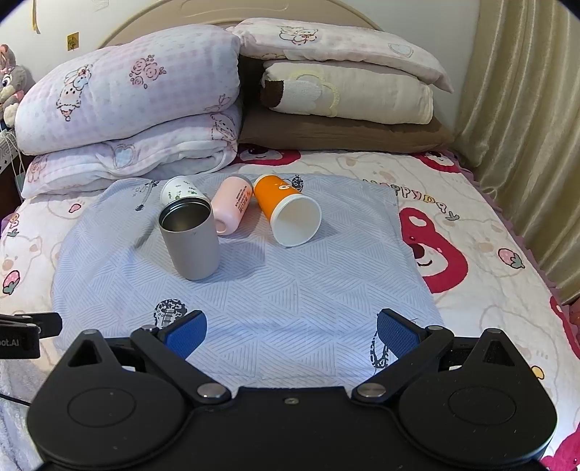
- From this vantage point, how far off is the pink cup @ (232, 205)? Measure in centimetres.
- 42.8 centimeters
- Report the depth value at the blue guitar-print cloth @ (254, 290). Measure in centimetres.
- 37.7 centimeters
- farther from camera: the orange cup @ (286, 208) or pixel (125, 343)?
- the orange cup @ (286, 208)
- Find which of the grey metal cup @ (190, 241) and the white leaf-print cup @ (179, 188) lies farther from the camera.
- the white leaf-print cup
